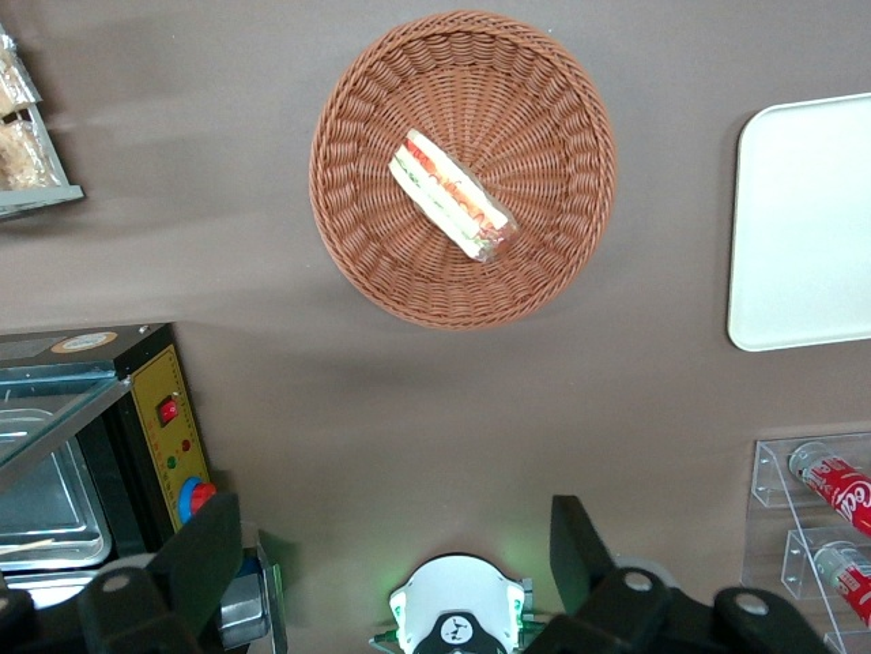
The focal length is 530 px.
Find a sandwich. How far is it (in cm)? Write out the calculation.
Pixel: (452, 195)
Endpoints: (428, 217), (469, 175)
Size in the image = sqrt((469 - 428)^2 + (217 - 175)^2) = 59 px
Physical size ≈ 5.2 cm
Depth = focal length * physical size / size in the image = 530 * 5.2 / 59 = 46.7 cm
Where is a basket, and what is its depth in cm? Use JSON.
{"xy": [369, 232], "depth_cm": 56.2}
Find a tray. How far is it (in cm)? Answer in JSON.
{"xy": [804, 218], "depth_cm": 56.6}
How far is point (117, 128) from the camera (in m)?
0.542
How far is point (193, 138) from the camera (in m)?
0.545
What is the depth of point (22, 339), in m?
0.593
